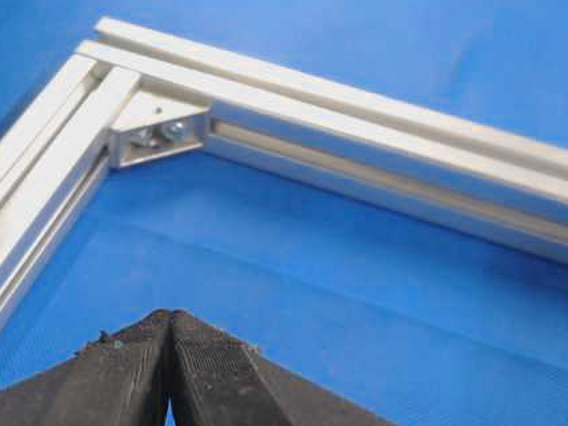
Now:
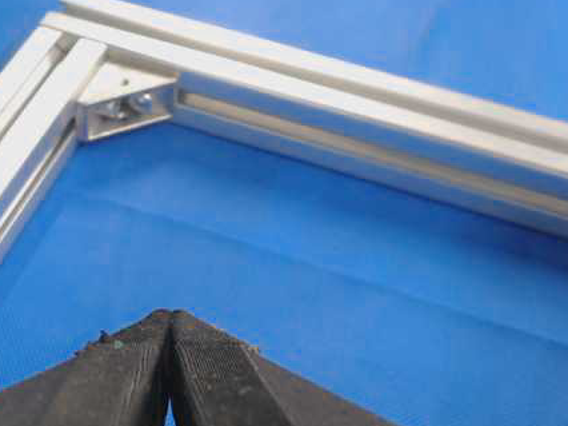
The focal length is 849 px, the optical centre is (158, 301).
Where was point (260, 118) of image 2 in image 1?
[291, 148]
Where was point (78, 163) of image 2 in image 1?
[109, 189]
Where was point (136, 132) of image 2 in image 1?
[168, 160]
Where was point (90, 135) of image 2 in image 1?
[122, 162]
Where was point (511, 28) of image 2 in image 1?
[541, 64]
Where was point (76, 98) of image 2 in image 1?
[109, 125]
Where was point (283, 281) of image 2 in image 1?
[312, 310]
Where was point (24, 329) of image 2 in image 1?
[54, 352]
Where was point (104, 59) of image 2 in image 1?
[137, 87]
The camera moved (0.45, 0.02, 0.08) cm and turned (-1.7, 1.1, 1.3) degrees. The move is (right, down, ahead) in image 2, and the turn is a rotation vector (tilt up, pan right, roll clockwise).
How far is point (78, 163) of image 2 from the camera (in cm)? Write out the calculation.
Match in image 1: (109, 189)
Lens distortion: small
With the camera's turn undone = (109, 189) rotated by (1.7, -1.1, -1.3) degrees = (90, 164)
Parallax in x = 90 - 78 = 12 px
Pixels from centre = 90 - 158 = -68 px
Depth = (focal length × move right - pixels from centre × move ahead) / parallax = (849 × 0.45 - (-68) × 0.08) / 12 = (382.05 - (-5.44)) / 12 = 387.49 / 12 = 32.3 cm
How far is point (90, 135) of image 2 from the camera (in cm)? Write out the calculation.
Match in image 1: (122, 162)
Lens distortion: small
With the camera's turn undone = (122, 162) rotated by (1.7, -1.1, -1.3) degrees = (102, 137)
Parallax in x = 102 - 90 = 12 px
Pixels from centre = 102 - 158 = -56 px
Depth = (focal length × move right - pixels from centre × move ahead) / parallax = (849 × 0.45 - (-56) × 0.08) / 12 = (382.05 - (-4.48)) / 12 = 386.53 / 12 = 32.2 cm
